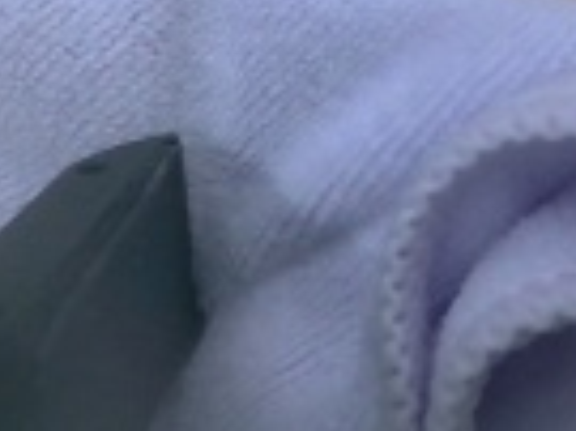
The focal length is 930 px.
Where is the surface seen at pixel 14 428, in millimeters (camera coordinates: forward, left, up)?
(67, 18, -14)

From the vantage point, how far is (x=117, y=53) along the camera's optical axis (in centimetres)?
10.2

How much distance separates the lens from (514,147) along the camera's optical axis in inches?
2.73

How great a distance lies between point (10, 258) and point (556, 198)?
43mm

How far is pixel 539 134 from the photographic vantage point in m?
0.067

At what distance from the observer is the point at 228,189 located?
9.9 cm

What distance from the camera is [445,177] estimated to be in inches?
2.79

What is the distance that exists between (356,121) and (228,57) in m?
0.017

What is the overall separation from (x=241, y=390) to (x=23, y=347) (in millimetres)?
31

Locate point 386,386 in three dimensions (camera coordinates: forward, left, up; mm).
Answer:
(76, -8, -14)

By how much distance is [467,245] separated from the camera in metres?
0.074

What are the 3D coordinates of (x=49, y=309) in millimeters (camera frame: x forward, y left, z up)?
(70, 17, -7)

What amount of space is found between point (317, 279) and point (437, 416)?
0.079ft

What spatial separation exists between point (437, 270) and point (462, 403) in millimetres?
11

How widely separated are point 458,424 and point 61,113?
0.057 m

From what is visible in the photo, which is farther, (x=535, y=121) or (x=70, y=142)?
(x=70, y=142)

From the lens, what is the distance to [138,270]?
86mm

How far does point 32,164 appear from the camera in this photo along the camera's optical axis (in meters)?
0.109

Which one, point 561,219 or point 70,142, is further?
point 70,142

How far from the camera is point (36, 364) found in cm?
6.7
